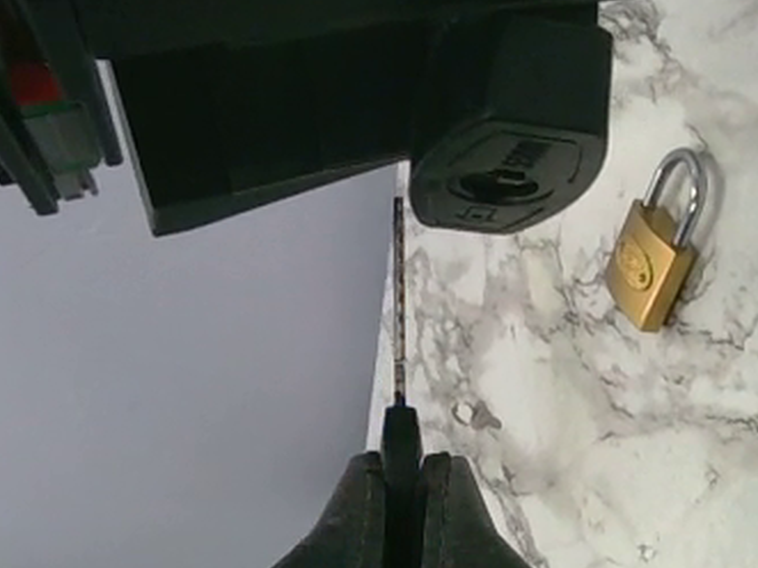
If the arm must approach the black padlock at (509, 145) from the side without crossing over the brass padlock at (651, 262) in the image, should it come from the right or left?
Left
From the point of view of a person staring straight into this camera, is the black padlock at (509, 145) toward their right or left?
Left
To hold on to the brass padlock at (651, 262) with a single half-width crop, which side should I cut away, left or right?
Left
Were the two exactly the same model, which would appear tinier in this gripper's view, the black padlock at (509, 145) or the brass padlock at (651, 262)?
The brass padlock
